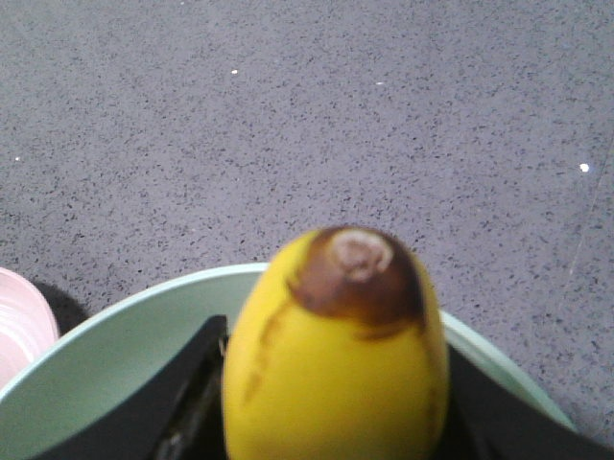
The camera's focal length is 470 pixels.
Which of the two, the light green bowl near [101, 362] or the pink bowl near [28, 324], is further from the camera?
Farther: the pink bowl
